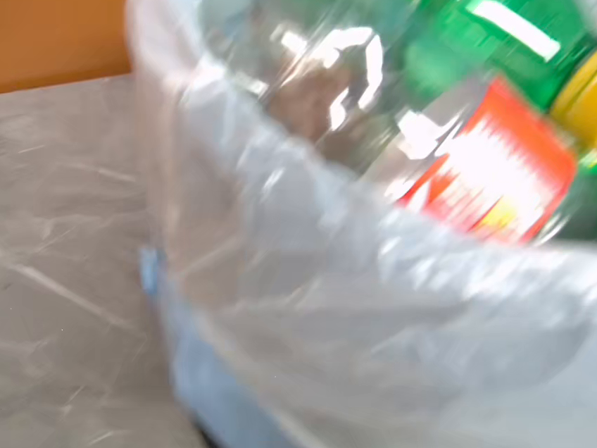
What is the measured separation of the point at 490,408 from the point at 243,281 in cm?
6.2

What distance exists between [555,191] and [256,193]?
8.2cm

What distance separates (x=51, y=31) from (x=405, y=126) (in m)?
0.484

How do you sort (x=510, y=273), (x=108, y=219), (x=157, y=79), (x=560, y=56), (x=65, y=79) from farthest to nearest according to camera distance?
(x=65, y=79) → (x=108, y=219) → (x=560, y=56) → (x=157, y=79) → (x=510, y=273)

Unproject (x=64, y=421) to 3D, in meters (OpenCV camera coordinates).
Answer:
(-0.161, 0.126, 0.308)

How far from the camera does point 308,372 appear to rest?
0.130m

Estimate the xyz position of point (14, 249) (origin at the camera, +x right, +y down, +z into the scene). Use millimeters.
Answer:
(-244, 20, 379)

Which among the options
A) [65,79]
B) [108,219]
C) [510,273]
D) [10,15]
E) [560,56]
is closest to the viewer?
[510,273]

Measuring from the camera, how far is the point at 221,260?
0.129 meters

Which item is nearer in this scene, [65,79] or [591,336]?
[591,336]

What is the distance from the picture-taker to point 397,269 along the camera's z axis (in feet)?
0.319

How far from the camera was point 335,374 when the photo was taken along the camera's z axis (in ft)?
0.403

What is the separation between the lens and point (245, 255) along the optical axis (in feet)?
0.387

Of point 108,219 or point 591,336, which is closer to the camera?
point 591,336

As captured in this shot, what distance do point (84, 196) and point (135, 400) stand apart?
192 millimetres

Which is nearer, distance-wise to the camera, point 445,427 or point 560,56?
point 445,427

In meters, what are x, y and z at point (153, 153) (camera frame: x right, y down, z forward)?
(-0.048, -0.021, 0.148)

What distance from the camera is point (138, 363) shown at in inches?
13.38

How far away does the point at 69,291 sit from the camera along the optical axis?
0.364 meters

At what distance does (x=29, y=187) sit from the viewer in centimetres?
42.1

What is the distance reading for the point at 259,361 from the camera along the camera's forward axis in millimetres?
143

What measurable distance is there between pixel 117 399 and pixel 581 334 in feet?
1.001

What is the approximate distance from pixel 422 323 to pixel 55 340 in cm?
32.3
